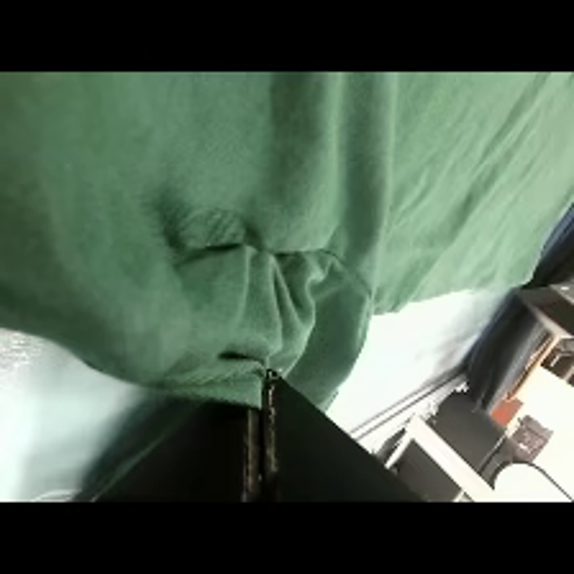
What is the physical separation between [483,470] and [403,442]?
0.265ft

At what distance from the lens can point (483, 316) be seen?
605 mm

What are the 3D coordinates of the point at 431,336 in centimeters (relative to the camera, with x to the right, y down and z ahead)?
(12.9, 3.1, 48.3)

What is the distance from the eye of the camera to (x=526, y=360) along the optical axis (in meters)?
0.713

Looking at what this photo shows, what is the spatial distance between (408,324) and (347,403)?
66mm

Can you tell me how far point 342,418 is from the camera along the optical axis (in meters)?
0.420

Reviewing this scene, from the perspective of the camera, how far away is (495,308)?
0.637 meters

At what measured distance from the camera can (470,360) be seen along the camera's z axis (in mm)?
710

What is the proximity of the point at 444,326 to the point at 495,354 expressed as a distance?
0.253m

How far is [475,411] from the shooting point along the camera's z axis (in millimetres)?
679

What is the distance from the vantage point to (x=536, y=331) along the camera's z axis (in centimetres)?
68.8

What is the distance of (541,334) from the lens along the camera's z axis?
69.7 cm

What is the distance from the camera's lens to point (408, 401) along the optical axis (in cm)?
56.6

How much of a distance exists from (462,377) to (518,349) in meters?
0.070

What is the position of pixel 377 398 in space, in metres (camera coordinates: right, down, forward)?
(0.084, 0.077, 0.468)

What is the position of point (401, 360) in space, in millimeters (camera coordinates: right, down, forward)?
(97, 46, 448)
